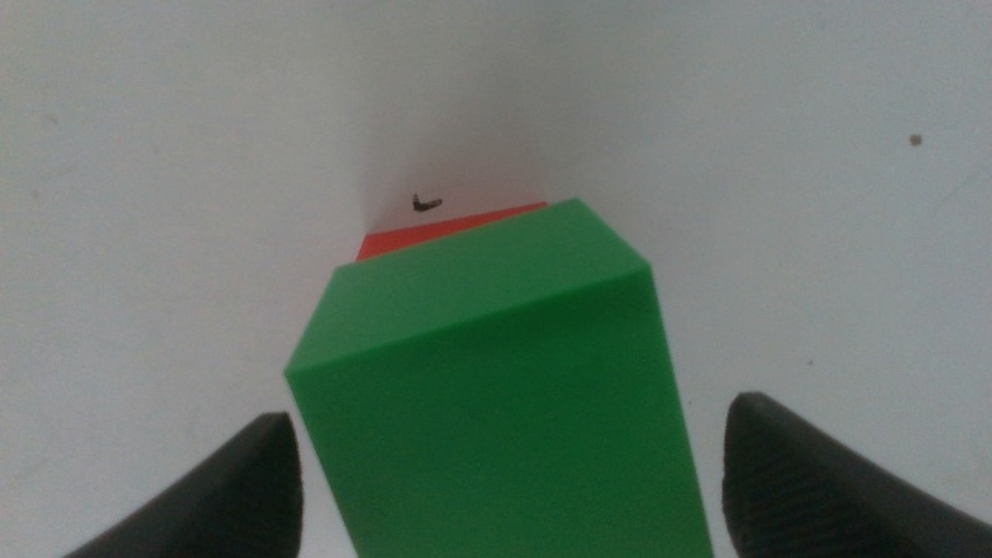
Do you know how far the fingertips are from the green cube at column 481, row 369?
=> about 0.8 inches
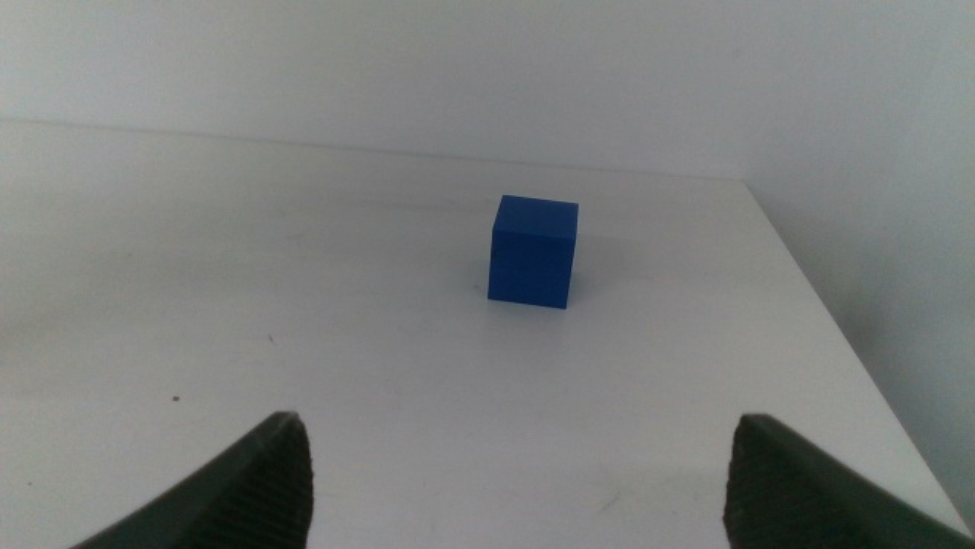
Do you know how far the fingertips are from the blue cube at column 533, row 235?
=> about 11.9 inches
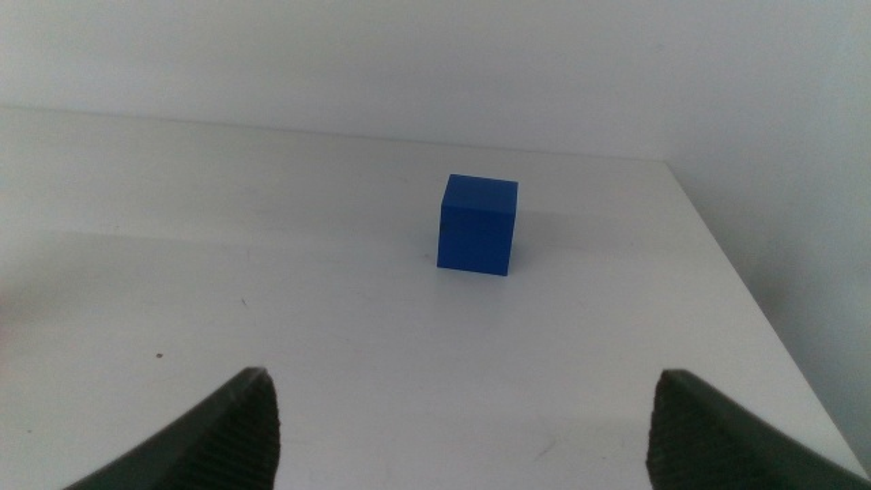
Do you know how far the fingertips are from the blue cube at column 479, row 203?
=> about 12.2 inches
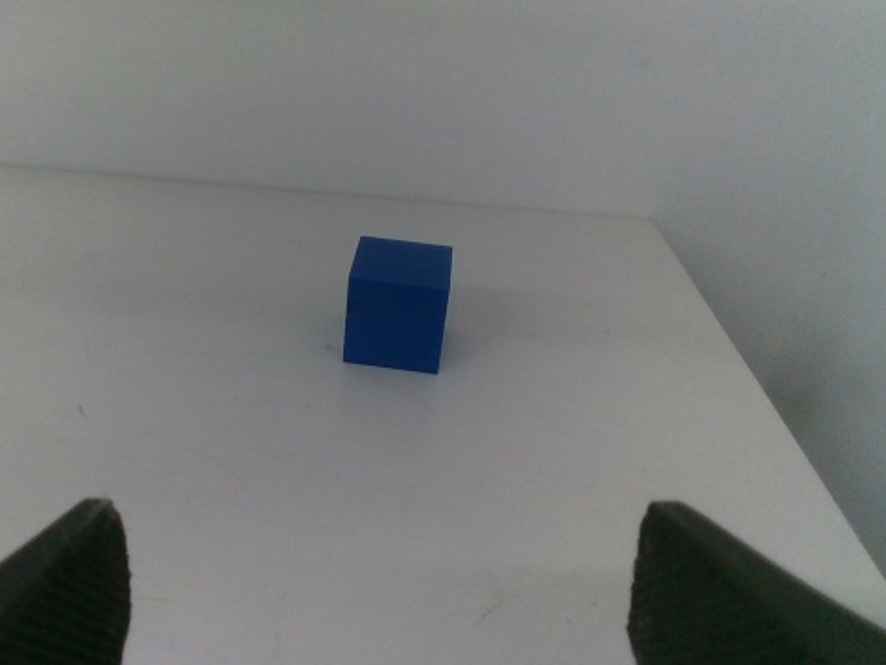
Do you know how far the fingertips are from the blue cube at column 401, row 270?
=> about 12.5 inches
